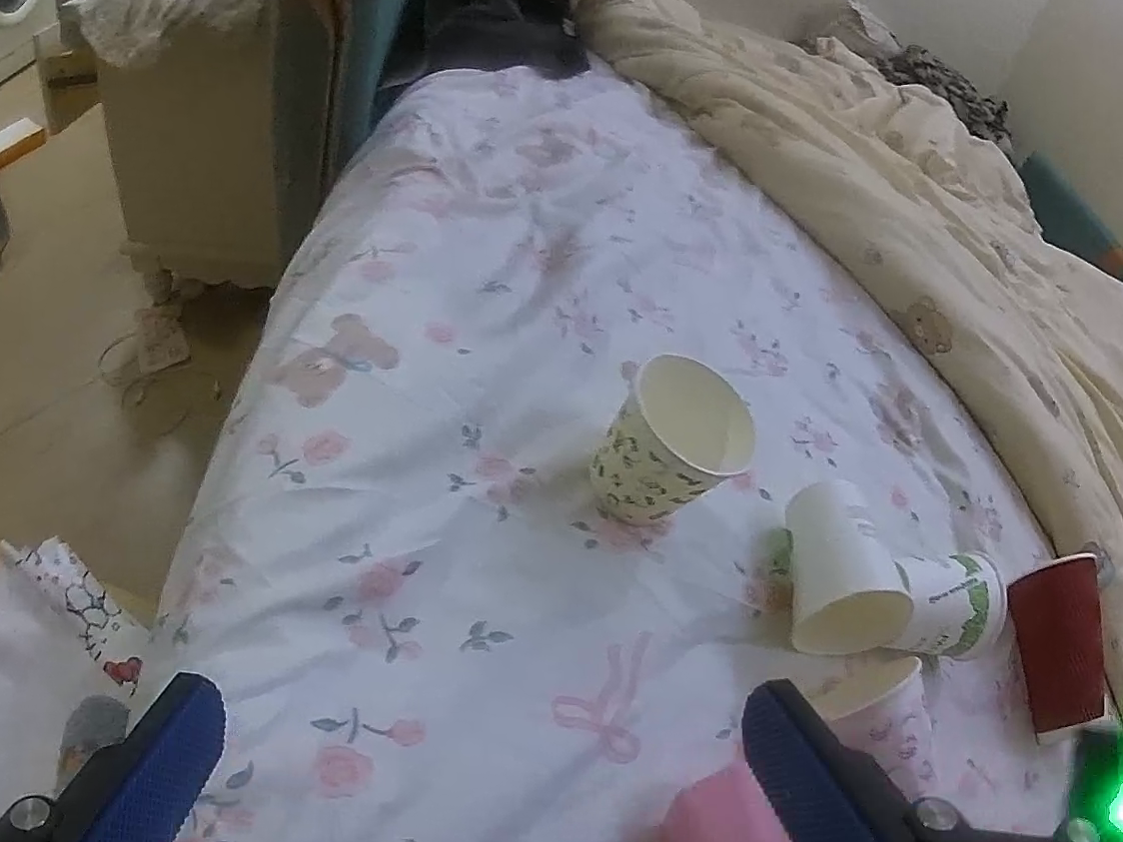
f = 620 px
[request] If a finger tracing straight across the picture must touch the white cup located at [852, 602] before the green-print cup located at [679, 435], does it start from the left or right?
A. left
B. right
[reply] B.
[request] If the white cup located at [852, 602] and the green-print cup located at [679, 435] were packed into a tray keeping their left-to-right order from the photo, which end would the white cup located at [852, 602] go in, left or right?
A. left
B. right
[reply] B.
